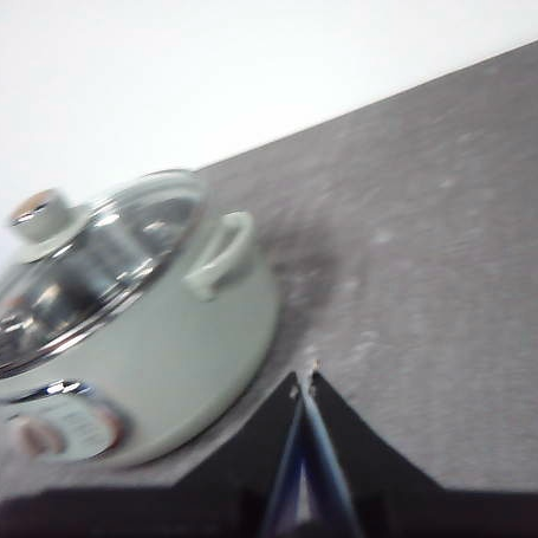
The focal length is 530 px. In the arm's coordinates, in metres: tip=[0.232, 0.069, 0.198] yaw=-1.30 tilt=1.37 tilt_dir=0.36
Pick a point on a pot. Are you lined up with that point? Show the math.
Pot: at (124, 325)
Going straight down, the gripper lands: below the image
Error right in the image ~ -0.150 m
Error up in the image ~ 0.171 m
Image right, in the arm's axes = (cos(yaw), sin(yaw)) = (cos(-1.30), sin(-1.30)) = (0.267, -0.964)
Image up, in the arm's axes = (-sin(yaw), cos(yaw)) = (0.964, 0.267)
Move = error right * image right + error up * image up = -0.150 * (0.267, -0.964) + 0.171 * (0.964, 0.267) = (0.125, 0.190) m
Target = tip + move = (0.232, 0.069) + (0.125, 0.190) = (0.357, 0.259) m
Distance to move = sqrt(0.125**2 + 0.190**2) = 0.227 m
Lined up (within 0.02 m)? 0.227 >= 0.02, so no
